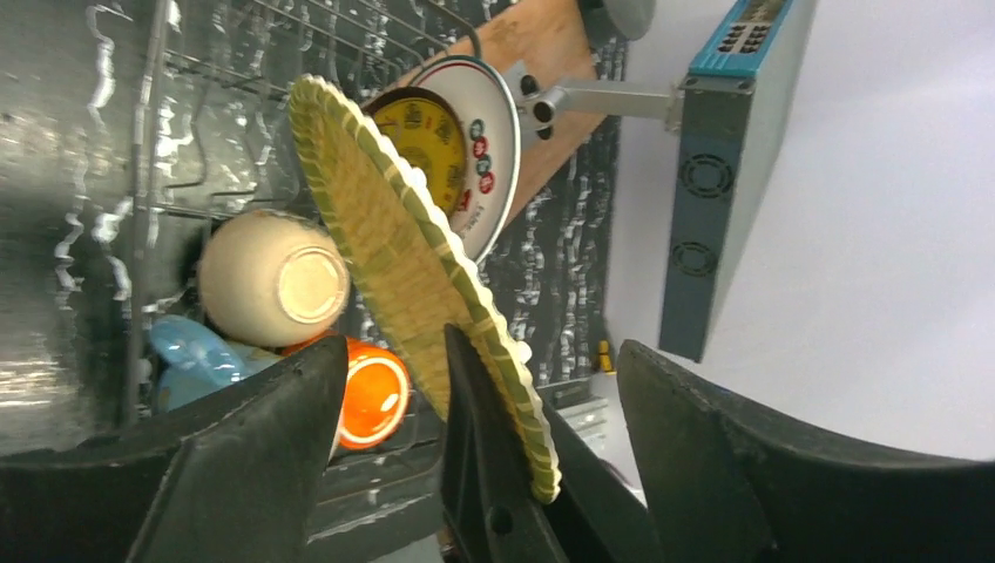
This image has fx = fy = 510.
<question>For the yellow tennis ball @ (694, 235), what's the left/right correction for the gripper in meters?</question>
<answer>This photo doesn't show any yellow tennis ball.</answer>
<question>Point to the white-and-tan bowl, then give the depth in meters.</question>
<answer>(276, 282), 0.363 m</answer>
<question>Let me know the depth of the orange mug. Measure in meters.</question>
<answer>Around 0.411 m.</answer>
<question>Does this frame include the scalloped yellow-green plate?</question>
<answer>yes</answer>
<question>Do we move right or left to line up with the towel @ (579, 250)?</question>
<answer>I don't see the towel anywhere in the frame.</answer>
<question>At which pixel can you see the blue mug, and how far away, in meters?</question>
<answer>(193, 352), 0.301 m</answer>
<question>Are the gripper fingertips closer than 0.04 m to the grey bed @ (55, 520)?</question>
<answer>No grey bed in view, so I can't say.</answer>
